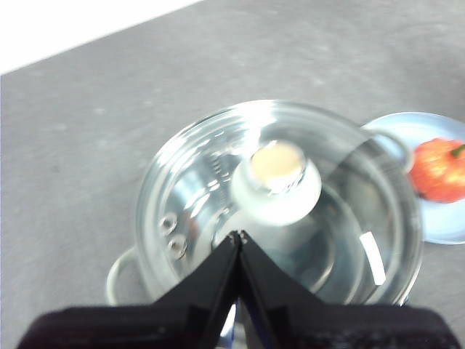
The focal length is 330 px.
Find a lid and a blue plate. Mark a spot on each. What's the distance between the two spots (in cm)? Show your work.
Lid: at (312, 172), depth ≈ 25.4 cm
Blue plate: at (415, 127), depth ≈ 48.0 cm
Gap across the image ≈ 21.1 cm
Depth gap = 48.0 - 25.4 = 22.6 cm
Total distance = sqrt(gap across the image^2 + depth gap^2) = sqrt(21.1^2 + 22.6^2) = 30.9 cm
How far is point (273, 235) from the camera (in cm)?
36.9
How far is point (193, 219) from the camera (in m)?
0.335
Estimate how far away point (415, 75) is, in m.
0.551
